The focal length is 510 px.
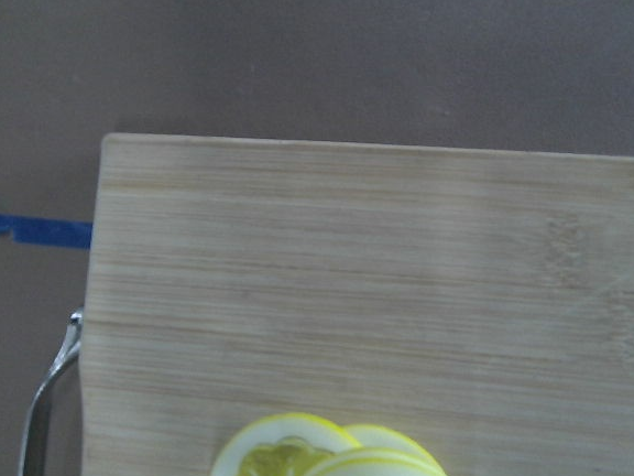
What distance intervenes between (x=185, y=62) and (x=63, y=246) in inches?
3.42

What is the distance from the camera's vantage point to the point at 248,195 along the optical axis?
0.181m

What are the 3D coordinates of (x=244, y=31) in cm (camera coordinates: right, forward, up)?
(-2.8, 19.9, 8.0)

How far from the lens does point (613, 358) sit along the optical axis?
0.163 meters

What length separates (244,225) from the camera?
0.180m

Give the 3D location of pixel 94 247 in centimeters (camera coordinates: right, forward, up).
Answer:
(-8.0, 18.6, -0.3)

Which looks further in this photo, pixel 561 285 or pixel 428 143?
pixel 428 143

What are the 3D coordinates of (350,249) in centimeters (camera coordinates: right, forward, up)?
(1.2, 17.5, -0.4)

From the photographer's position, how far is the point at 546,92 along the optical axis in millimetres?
183

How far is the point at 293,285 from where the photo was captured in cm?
17.7

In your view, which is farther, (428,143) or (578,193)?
(428,143)

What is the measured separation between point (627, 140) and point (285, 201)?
0.123m

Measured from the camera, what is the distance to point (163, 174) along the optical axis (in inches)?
7.29

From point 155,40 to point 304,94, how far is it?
2.52 inches

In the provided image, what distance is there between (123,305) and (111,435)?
45mm

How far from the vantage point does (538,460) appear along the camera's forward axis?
16.4 centimetres

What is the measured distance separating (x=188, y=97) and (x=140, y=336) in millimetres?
92

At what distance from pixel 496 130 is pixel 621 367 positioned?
9.1cm

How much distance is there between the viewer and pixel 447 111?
0.187 metres

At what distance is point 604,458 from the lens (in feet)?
0.529
